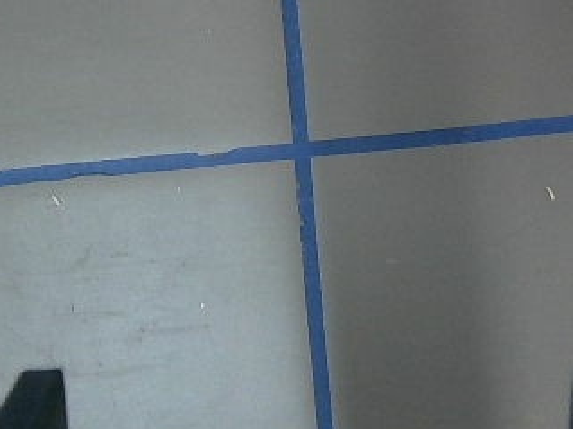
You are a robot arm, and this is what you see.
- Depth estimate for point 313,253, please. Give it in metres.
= 0.520
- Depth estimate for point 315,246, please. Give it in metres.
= 0.519
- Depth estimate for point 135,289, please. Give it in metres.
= 0.521
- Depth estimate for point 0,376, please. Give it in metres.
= 0.526
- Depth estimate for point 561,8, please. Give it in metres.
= 0.506
